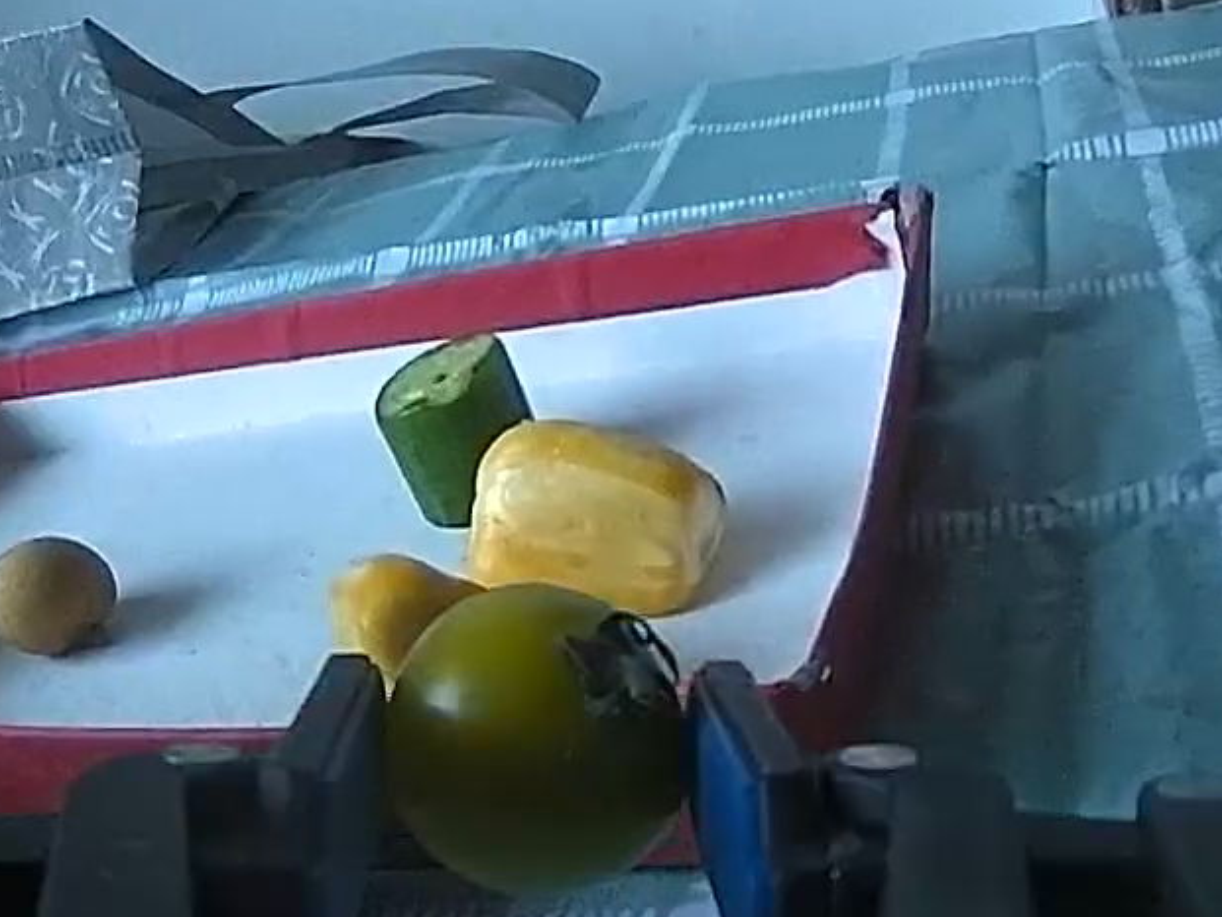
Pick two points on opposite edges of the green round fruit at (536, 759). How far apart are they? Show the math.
Real size ~ 2.9 cm
Endpoints: (536, 585), (536, 894)
Size in pixels = 894 - 585 = 309 px
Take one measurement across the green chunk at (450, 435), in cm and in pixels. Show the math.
Real size ~ 3.3 cm
Endpoints: (396, 462), (525, 400)
Size in pixels = sqrt((525 - 396)**2 + (462 - 400)**2) = 143 px
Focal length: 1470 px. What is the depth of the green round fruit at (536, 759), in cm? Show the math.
Depth = focal length * real size / size in pixels = 1470 * 2.9 / 309 = 13.8 cm
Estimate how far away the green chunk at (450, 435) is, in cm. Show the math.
Depth = focal length * real size / size in pixels = 1470 * 3.3 / 143 = 33.9 cm
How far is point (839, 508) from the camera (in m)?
0.29
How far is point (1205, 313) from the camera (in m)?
0.33
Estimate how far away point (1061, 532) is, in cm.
26.6
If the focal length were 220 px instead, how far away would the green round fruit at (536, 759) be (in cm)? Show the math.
Depth = focal length * real size / size in pixels = 220 * 2.9 / 309 = 2.1 cm
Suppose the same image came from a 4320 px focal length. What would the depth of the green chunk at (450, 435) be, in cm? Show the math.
Depth = focal length * real size / size in pixels = 4320 * 3.3 / 143 = 99.7 cm
